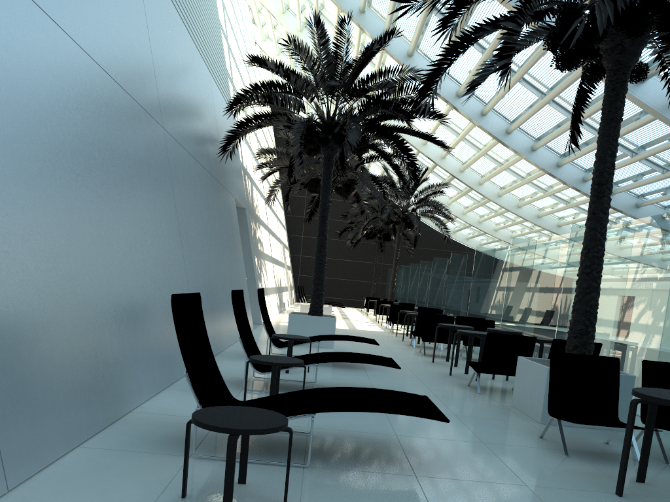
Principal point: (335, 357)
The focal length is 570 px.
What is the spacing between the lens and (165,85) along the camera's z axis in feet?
26.9

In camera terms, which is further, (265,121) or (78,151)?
(265,121)

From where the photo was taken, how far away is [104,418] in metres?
4.60

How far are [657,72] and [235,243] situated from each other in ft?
30.6

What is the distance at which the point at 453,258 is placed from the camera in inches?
685

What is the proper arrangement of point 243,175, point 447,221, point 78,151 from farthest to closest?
point 447,221
point 243,175
point 78,151

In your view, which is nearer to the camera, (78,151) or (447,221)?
(78,151)

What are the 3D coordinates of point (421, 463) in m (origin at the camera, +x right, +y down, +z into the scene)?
(0.68, 0.84, 4.48)

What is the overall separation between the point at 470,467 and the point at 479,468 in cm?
7

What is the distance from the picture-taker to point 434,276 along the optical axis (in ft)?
66.6

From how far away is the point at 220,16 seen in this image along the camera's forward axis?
1560cm

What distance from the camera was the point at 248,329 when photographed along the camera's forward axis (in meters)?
7.27

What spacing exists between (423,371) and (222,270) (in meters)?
4.28

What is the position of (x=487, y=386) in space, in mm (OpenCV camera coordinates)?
(2360, 457, 8811)

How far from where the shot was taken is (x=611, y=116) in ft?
21.4

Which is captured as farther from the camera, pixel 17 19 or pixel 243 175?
pixel 243 175

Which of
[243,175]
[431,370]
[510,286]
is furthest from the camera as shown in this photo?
[243,175]

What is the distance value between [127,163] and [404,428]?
3.98 meters

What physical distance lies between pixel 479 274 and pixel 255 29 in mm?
21448

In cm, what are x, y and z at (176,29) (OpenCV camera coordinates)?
(-263, -546, 949)

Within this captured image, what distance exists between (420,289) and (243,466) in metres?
20.2

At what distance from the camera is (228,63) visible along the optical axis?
1606cm

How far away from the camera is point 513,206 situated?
2400cm
